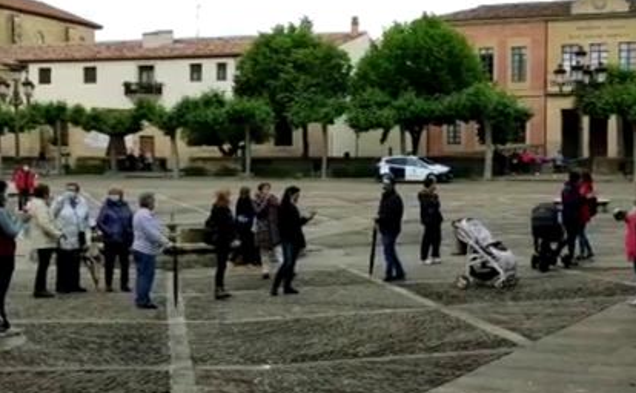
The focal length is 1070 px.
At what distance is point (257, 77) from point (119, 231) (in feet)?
150

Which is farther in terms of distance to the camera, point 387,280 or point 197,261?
point 197,261

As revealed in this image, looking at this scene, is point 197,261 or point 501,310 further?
point 197,261

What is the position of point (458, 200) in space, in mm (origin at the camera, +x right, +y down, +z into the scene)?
(4501, 123, 34169)

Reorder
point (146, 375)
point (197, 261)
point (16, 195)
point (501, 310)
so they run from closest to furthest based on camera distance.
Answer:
point (146, 375)
point (501, 310)
point (197, 261)
point (16, 195)

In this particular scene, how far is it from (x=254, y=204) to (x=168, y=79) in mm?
50747

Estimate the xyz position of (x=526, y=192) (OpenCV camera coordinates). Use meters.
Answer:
(7.57, -0.14, 38.76)

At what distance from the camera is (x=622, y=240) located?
67.4 ft

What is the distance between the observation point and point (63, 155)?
2619 inches

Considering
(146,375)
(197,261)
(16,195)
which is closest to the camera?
(146,375)

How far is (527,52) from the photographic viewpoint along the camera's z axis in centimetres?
5976

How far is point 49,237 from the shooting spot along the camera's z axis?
44.2 ft

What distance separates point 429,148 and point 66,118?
20.8m

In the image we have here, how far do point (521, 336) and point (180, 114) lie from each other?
157 ft

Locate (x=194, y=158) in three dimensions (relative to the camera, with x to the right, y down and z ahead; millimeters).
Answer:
(-7252, -2207, 62799)

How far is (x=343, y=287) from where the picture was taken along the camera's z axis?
14400 mm

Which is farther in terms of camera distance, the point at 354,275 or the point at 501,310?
the point at 354,275

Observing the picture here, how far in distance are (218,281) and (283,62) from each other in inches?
1806

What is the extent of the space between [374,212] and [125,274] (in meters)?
15.6

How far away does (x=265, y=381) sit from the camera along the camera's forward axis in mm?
8297

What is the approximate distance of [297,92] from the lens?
57.5m

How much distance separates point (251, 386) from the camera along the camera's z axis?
813 centimetres

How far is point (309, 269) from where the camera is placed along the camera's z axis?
55.2 ft
